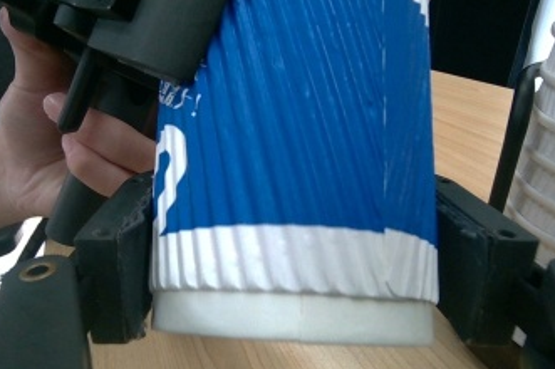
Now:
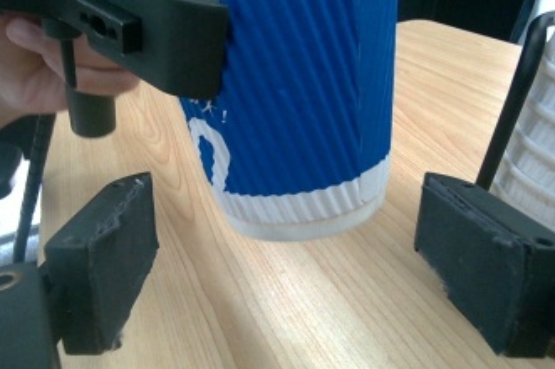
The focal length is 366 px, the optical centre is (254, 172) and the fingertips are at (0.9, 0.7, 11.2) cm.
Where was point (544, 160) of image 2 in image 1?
[547, 208]
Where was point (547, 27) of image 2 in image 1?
[535, 78]
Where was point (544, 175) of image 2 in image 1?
[549, 223]
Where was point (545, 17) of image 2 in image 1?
[533, 68]
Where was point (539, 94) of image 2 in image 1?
[534, 143]
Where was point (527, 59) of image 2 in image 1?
[518, 110]
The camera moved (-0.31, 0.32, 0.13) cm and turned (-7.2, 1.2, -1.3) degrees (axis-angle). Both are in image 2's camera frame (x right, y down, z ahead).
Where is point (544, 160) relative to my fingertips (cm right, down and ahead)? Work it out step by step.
Match in image 1: (547, 208)
Lens distortion: small
Without the rotation = (547, 208) rotated by (7.2, -1.2, 1.3) degrees = (533, 168)
Shift in x = 533 - 544 = -11 px
Pixels from centre = 533 - 254 = 279 px
Depth = (focal length * move right - pixels from centre * move ahead) / shift = (366 * (-0.31) - 279 * 0.13) / (-11) = (-113.46 - 36.27) / (-11) = -149.73 / (-11) = 13.6 cm
Right of the camera = (x - centre x) * depth / focal length = (544 - 254) * 13.6 / 366 = 10.8 cm
Down from the camera = (y - centre y) * depth / focal length = (160 - 172) * 13.6 / 366 = -0.4 cm
From the fingertips = (right, down, depth) - fingertips = (10.8, -0.4, 13.6) - (0.9, 0.7, 11.2) = (9.9, -1.1, 2.4) cm
Would the fingertips close on that exact spot? no
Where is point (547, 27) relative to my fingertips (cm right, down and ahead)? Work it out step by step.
Match in image 1: (535, 78)
Lens distortion: small, but the parallax is too slight for a reliable depth
Estimated depth: about 14.0 cm
Right of the camera: about 11.4 cm
Down from the camera: about -5.6 cm
From the fingertips = (right, down, depth) - fingertips = (11.4, -5.6, 14.0) - (0.9, 0.7, 11.2) = (10.5, -6.3, 2.8) cm
Would the fingertips close on that exact spot? no
